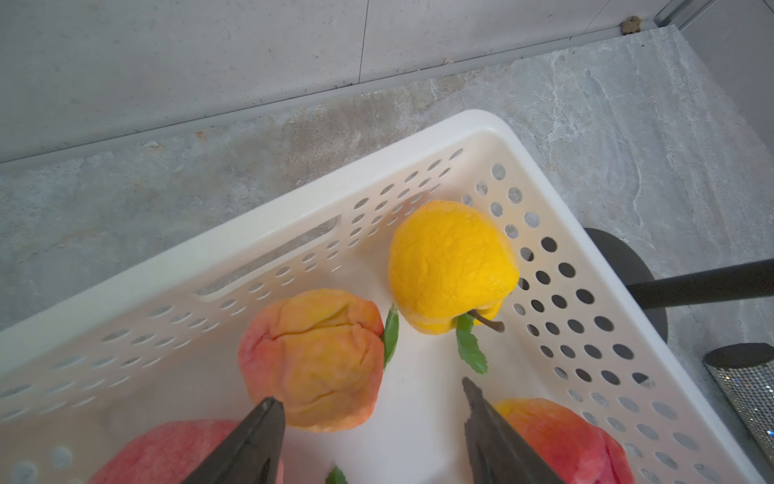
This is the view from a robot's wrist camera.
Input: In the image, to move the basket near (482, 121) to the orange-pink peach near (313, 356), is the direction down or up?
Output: Down.
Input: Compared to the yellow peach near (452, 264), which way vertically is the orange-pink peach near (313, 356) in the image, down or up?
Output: Down.
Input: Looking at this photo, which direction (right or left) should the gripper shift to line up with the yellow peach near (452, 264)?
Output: Right.
